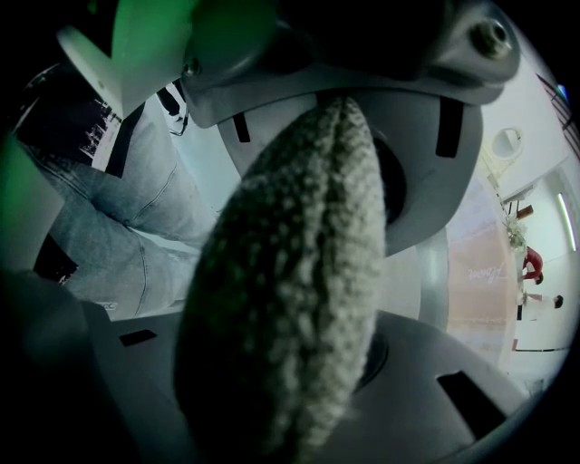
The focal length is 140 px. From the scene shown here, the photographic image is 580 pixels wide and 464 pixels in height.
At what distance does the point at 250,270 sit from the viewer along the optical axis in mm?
88
